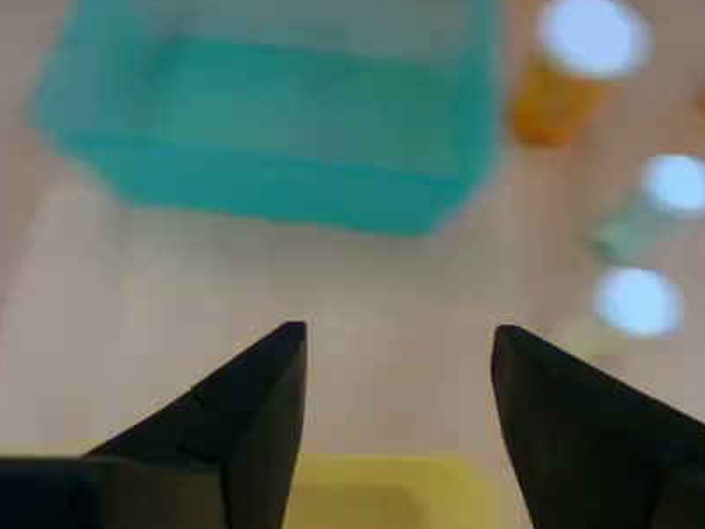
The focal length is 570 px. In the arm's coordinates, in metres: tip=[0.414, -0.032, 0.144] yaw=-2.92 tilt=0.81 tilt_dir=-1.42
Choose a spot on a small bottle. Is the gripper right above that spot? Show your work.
Small bottle: at (675, 198)
Going straight down, the gripper lands at: (347, 456)
Offset right in the image: about 0.129 m
Offset up in the image: about 0.093 m
Image right, in the arm's axes = (cos(yaw), sin(yaw)) = (cos(-2.92), sin(-2.92)) = (-0.976, -0.220)
Image up, in the arm's axes = (-sin(yaw), cos(yaw)) = (0.220, -0.976)
Move = offset right * image right + offset up * image up = 0.129 * (-0.976, -0.220) + 0.093 * (0.220, -0.976) = (-0.105, -0.119) m
Target = tip + move = (0.414, -0.032) + (-0.105, -0.119) = (0.309, -0.151) m
Length of the move = sqrt((-0.105)^2 + (-0.119)^2) = 0.159 m
Lined up (within 0.02 m)? 0.159 >= 0.02, so no
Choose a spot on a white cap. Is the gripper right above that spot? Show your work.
White cap: at (594, 34)
Going straight down, the gripper lands at: (347, 456)
Offset right in the image: about 0.106 m
Offset up in the image: about 0.174 m
Image right, in the arm's axes = (cos(yaw), sin(yaw)) = (cos(-2.92), sin(-2.92)) = (-0.976, -0.220)
Image up, in the arm's axes = (-sin(yaw), cos(yaw)) = (0.220, -0.976)
Move = offset right * image right + offset up * image up = 0.106 * (-0.976, -0.220) + 0.174 * (0.220, -0.976) = (-0.065, -0.193) m
Target = tip + move = (0.414, -0.032) + (-0.065, -0.193) = (0.349, -0.225) m
Length of the move = sqrt((-0.065)^2 + (-0.193)^2) = 0.204 m
Lined up (within 0.02 m)? 0.204 >= 0.02, so no
